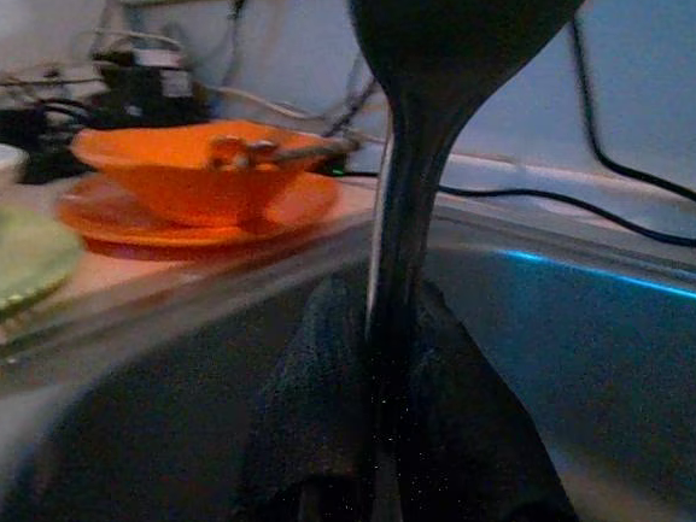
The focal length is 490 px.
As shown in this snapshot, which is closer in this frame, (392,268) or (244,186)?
(392,268)

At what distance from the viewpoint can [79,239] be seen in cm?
30.1

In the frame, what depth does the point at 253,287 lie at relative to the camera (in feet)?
0.913

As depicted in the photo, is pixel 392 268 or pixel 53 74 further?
pixel 53 74

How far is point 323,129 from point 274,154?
23.8 cm

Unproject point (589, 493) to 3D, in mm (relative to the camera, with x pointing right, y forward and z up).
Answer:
(164, 325, -158)

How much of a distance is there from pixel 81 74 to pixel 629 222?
63.9 cm

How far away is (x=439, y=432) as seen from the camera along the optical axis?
0.200 feet

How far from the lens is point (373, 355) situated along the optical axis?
80mm

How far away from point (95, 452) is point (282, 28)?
18.88 inches

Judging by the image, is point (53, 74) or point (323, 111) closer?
point (323, 111)

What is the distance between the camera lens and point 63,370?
0.199m

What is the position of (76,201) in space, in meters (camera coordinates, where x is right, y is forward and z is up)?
(-0.211, 0.370, 0.046)

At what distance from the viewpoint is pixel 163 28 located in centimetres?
72.1

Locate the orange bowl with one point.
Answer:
(205,165)

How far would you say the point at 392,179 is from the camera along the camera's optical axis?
8.1 cm

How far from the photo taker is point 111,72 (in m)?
0.618

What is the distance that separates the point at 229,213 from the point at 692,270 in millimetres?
299
